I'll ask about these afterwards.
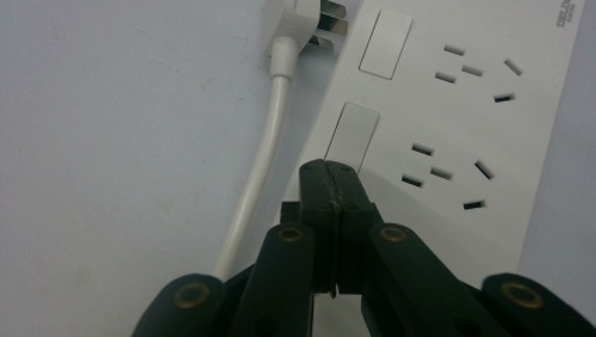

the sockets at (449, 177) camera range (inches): 4.4
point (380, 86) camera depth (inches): 4.7
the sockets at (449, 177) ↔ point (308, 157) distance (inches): 2.1
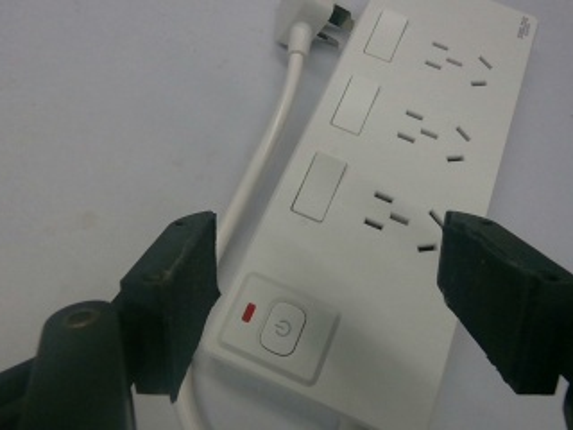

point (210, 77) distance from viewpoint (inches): 8.1
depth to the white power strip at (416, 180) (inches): 6.5
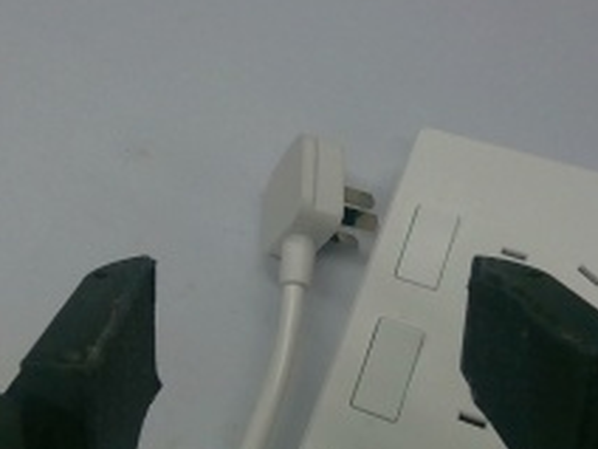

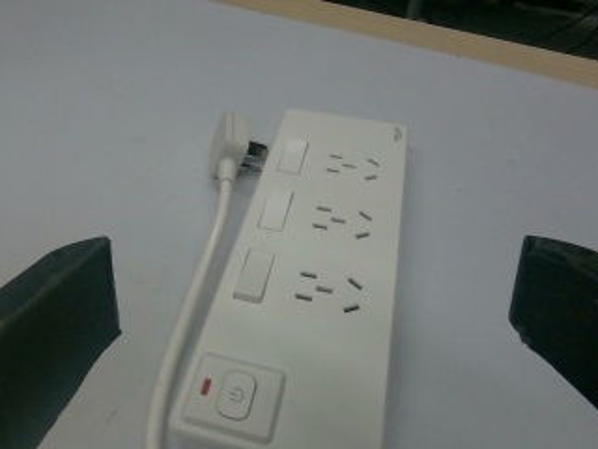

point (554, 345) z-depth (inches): 3.3
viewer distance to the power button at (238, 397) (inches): 6.5
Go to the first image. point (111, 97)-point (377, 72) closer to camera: point (377, 72)
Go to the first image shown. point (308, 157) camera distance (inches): 4.6
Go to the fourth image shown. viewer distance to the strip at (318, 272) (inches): 8.1
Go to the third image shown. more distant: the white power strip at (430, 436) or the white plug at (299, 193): white plug
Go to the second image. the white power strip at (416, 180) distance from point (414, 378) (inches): 3.1
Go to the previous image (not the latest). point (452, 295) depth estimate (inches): 7.6
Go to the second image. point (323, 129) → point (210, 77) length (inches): 3.0
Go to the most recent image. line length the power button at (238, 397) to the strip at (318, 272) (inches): 2.8
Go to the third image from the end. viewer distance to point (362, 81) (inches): 7.0
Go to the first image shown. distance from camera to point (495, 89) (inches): 4.6
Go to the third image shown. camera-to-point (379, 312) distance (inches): 7.4
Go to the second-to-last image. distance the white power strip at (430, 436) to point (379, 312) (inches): 1.5
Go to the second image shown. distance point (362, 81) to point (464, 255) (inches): 4.5
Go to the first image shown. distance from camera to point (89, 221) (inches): 5.6
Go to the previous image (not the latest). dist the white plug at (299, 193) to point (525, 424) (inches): 5.0
